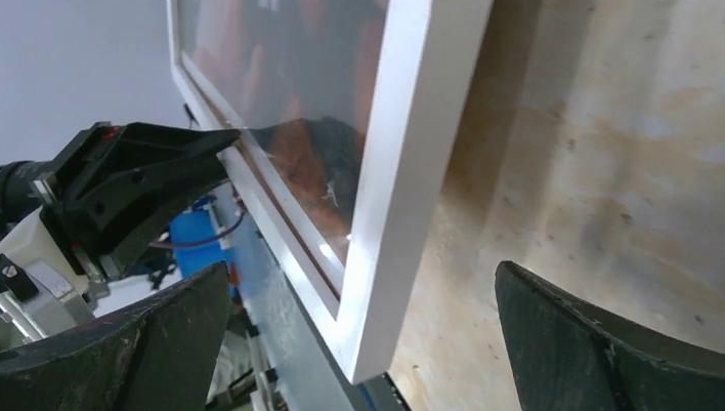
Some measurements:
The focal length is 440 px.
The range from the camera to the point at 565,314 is 3.8 inches.
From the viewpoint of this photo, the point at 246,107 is 12.6 inches away.
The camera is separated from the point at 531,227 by 6.7 inches.
